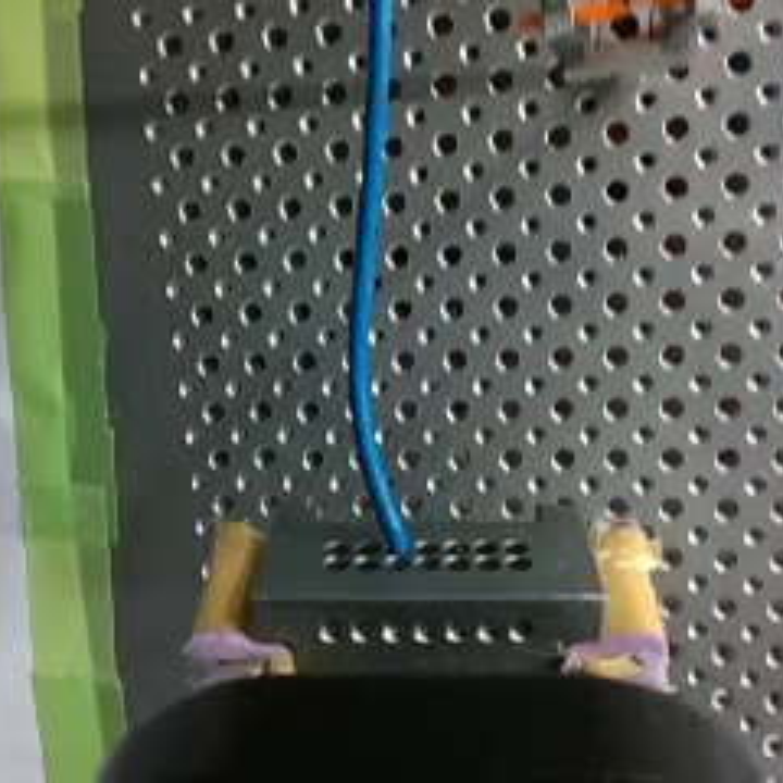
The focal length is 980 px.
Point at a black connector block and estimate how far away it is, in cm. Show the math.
Position in the image: (425, 614)
Endpoints: (252, 592), (598, 592)
Apparent size = 598 - 252 = 346 px
Real size ≈ 3.6 cm
Depth = focal length · real size / apparent size = 980 · 3.6 / 346 = 10.2 cm
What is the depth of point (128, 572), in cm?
41.5
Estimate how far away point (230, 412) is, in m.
0.384
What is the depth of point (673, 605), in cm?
38.0
